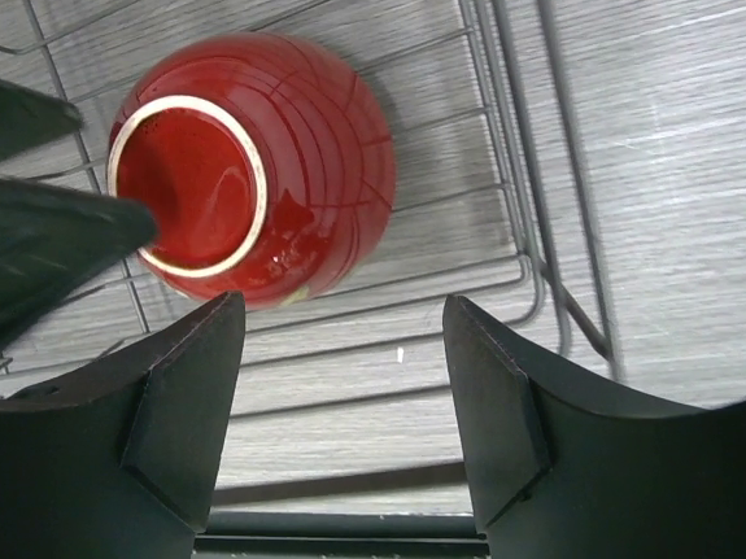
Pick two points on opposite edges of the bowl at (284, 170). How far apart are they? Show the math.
Physical size ~ 9.8 cm
Opposite edges: (194, 44), (315, 295)
Apparent size = sqrt((315 - 194)**2 + (295 - 44)**2) = 279 px
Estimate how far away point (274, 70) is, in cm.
16.8
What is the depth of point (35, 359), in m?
0.321
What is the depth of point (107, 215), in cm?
14.3
